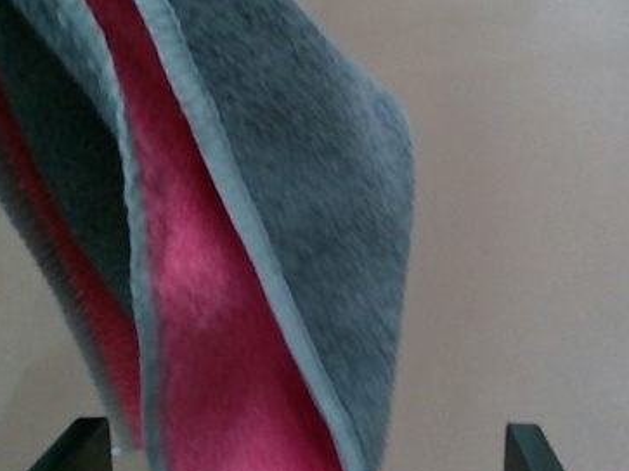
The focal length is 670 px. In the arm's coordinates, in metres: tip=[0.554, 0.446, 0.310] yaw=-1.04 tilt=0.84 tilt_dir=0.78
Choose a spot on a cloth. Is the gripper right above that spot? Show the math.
Cloth: at (198, 165)
Going straight down, the gripper lands at: (313, 437)
Gap right in the image ≈ -0.003 m
Gap up in the image ≈ 0.032 m
Image right, in the arm's axes = (cos(yaw), sin(yaw)) = (cos(-1.04), sin(-1.04)) = (0.506, -0.862)
Image up, in the arm's axes = (-sin(yaw), cos(yaw)) = (0.862, 0.506)
Move = gap right · image right + gap up · image up = -0.003 · (0.506, -0.862) + 0.032 · (0.862, 0.506) = (0.026, 0.019) m
New position = tip + move = (0.554, 0.446) + (0.026, 0.019) = (0.580, 0.465) m
Distance to move = √(0.026² + 0.019²) = 0.032 m
Lined up (within 0.02 m)? 0.032 ≥ 0.02, so no
